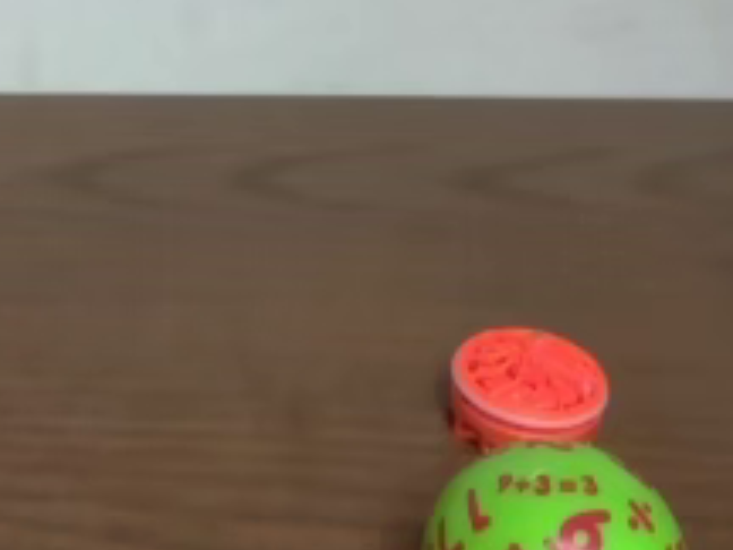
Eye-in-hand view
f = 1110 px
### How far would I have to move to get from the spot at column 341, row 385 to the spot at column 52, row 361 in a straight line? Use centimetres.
10.7 centimetres

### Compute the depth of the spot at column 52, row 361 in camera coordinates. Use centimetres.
39.9 centimetres

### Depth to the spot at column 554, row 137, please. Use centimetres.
60.3 centimetres

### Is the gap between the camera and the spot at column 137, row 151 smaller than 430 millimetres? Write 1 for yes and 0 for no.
0

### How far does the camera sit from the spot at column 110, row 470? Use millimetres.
354 millimetres

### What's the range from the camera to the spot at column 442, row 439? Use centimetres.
38.6 centimetres

